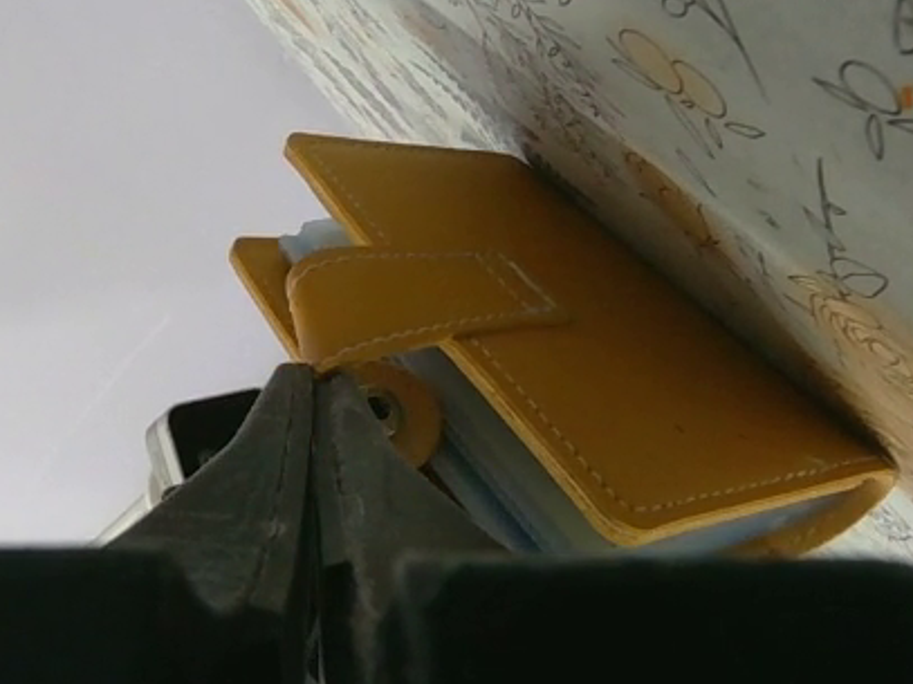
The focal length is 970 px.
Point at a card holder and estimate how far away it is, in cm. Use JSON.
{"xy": [680, 442], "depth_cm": 14.4}
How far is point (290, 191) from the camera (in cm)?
84.2
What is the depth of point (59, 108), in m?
0.636
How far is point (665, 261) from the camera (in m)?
0.184
